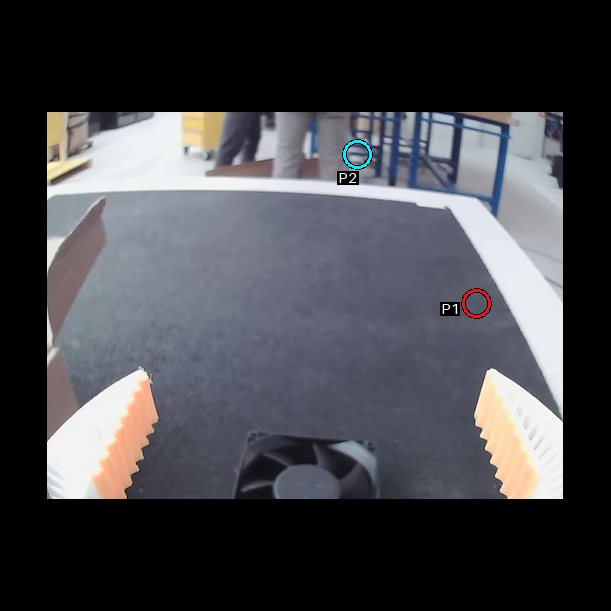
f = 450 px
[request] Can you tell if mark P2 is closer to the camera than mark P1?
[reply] Nope.
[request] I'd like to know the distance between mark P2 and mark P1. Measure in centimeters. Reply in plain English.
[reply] 448.2 centimeters
